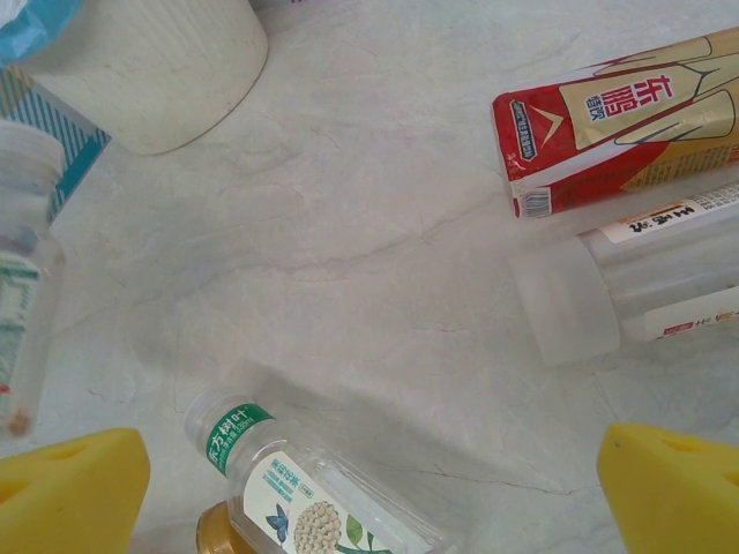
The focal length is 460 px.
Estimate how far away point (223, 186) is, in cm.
43.2
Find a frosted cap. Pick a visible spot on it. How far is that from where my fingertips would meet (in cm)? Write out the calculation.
Where the fingertips would meet: pixel (371, 449), depth ≈ 9.3 cm
Frosted cap: pixel (566, 297), depth ≈ 20.1 cm
Ahead = object depth - fingertip depth = 20.1 - 9.3 = 10.8 cm
Right of the fingertips ≈ 8.9 cm
Down from the fingertips ≈ -2.7 cm
Distance = sqrt(ahead^2 + right^2 + down^2) = sqrt(10.8^2 + 8.9^2 + (-2.7)^2) = 14.3 cm
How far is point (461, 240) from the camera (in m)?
0.298
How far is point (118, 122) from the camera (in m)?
0.464
